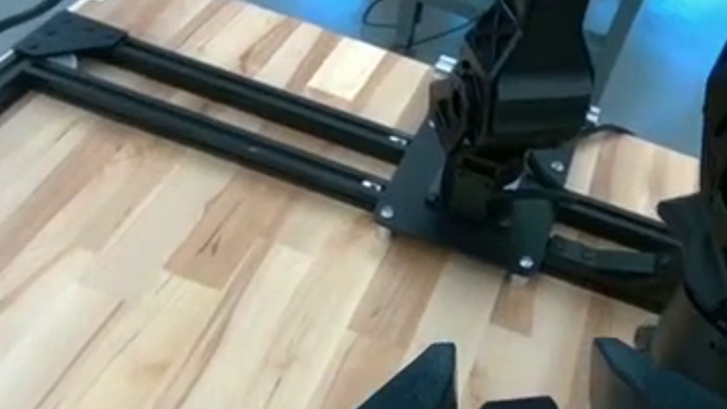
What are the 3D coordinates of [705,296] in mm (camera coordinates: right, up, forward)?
(118, -31, 211)

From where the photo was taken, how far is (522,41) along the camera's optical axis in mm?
363

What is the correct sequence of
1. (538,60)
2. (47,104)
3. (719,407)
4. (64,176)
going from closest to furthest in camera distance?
(719,407)
(538,60)
(64,176)
(47,104)

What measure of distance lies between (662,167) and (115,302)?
1.484 ft

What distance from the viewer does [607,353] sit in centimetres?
9.3

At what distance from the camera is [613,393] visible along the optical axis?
0.282ft

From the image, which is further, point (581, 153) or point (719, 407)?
point (581, 153)

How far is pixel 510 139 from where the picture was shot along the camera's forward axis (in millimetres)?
398

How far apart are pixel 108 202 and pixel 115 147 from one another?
0.055m

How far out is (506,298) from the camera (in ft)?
1.523

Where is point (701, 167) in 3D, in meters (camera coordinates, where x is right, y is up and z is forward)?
(0.110, 0.012, 0.202)

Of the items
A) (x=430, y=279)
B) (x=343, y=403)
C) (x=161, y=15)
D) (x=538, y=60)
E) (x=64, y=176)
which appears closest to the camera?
(x=538, y=60)

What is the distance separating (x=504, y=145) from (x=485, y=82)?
4.4 centimetres

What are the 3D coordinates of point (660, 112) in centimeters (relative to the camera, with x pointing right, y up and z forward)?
(87.6, 27.3, 186.3)

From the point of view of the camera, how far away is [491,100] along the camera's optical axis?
1.259 ft

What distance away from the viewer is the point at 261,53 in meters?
0.622

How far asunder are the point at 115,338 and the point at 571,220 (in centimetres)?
33.2

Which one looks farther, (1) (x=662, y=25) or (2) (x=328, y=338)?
(1) (x=662, y=25)

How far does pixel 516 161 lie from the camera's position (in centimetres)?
44.0

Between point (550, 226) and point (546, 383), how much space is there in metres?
0.118

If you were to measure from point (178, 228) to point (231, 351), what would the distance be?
4.24 inches

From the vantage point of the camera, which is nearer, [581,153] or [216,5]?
[581,153]

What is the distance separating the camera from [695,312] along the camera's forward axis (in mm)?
218
